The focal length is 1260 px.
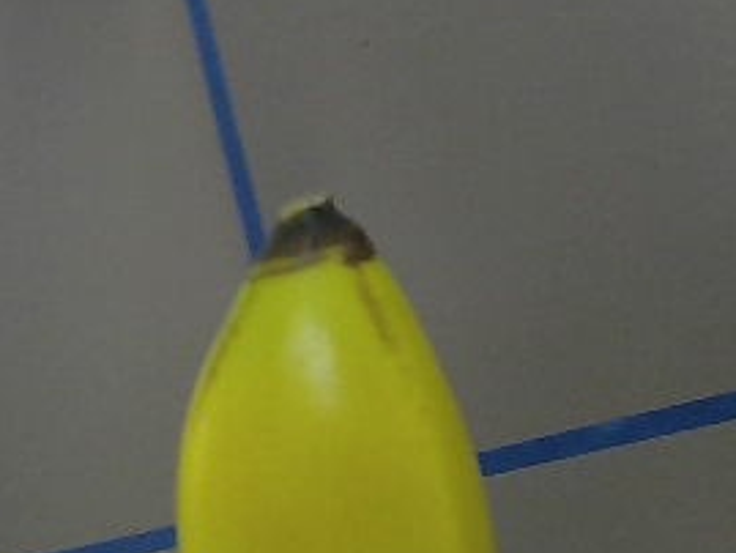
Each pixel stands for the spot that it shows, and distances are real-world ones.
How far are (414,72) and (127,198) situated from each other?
0.151 m

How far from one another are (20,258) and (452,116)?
22.9 centimetres

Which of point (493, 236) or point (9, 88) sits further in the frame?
point (9, 88)

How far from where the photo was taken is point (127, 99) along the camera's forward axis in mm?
593

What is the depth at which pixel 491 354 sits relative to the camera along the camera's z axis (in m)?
0.515

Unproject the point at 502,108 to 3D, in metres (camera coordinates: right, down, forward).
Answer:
(0.054, -0.069, 0.521)

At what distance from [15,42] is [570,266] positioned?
0.304 meters

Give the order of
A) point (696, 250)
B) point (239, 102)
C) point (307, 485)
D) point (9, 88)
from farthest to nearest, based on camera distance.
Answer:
point (9, 88) → point (239, 102) → point (696, 250) → point (307, 485)

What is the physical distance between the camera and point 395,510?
134 mm

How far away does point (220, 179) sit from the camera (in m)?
0.570

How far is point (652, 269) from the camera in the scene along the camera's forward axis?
0.494 m

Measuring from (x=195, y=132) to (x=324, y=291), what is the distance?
0.447 meters

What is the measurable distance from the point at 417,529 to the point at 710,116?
386 millimetres

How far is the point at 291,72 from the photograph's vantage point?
0.561 metres

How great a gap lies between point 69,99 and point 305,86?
12.7cm

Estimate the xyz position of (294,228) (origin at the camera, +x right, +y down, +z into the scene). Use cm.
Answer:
(-0.9, -0.6, 15.3)

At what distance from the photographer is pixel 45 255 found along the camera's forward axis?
1.985ft

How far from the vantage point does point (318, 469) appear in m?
0.134

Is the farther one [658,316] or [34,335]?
[34,335]

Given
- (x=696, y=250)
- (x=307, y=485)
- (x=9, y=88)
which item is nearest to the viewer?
(x=307, y=485)

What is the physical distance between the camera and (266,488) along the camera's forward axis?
13.5 cm

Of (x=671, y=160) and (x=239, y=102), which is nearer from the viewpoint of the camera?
(x=671, y=160)

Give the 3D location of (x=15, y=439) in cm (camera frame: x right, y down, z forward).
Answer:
(-17.2, 7.9, 60.4)
